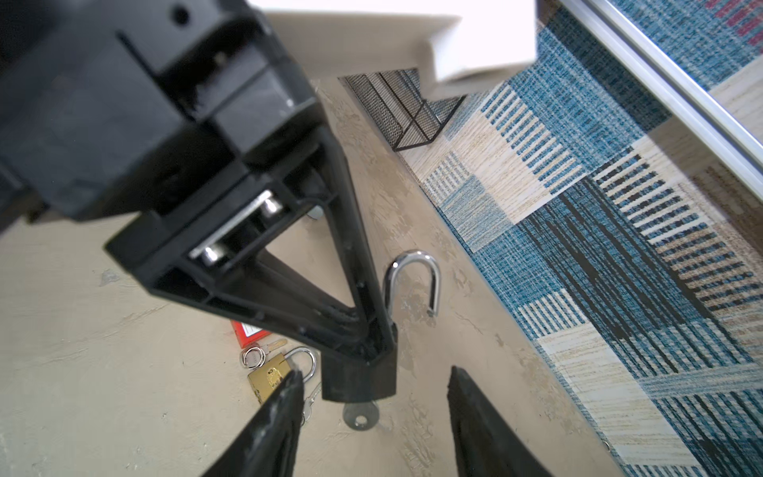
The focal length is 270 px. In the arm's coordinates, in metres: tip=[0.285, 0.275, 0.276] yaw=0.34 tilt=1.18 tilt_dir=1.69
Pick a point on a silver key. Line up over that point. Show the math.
Silver key: at (314, 394)
Spot straight below the gripper: (352, 397)
Error right in the picture ≈ 0.055 m (measured in the arm's xy plane; from this camera angle, the point appears left of the landing spot)
Error up in the picture ≈ 0.037 m
Picture right, in the arm's axes = (cos(yaw), sin(yaw)) = (cos(0.34), sin(0.34)) = (0.943, 0.333)
Picture up, in the arm's axes = (-sin(yaw), cos(yaw)) = (-0.333, 0.943)
Move = error right × picture right + error up × picture up = 0.055 × (0.943, 0.333) + 0.037 × (-0.333, 0.943) = (0.040, 0.053) m
Goal = tip + move = (0.285, 0.275) + (0.040, 0.053) = (0.325, 0.328) m
Length of the move = √(0.040² + 0.053²) = 0.066 m
Lined up to begin with (within 0.02 m)? 0.066 ≥ 0.02, so no
